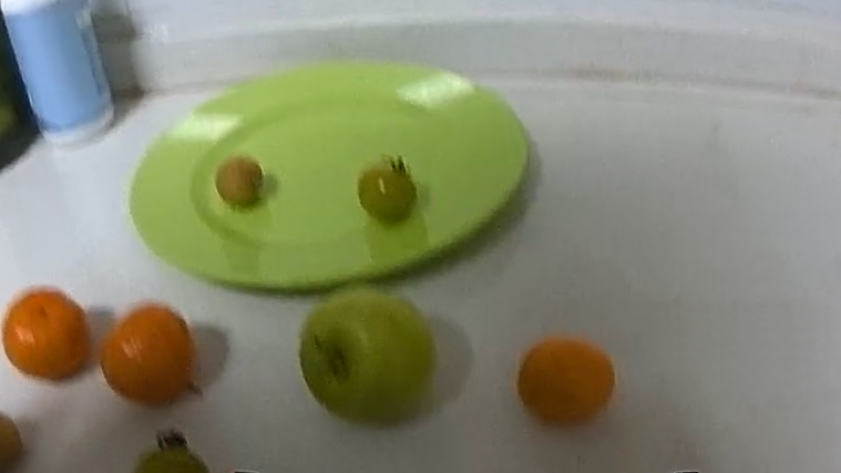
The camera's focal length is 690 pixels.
### To reach the lime-green plate near (317, 126), which is stationary, would the green apple near (366, 341) move closer to the camera or farther from the camera?
farther

### Does the green apple near (366, 341) measure less than 9 cm in width?
yes

### On screen, is the green apple near (366, 341) positioned down or up compared with the lime-green plate near (317, 126)?
down

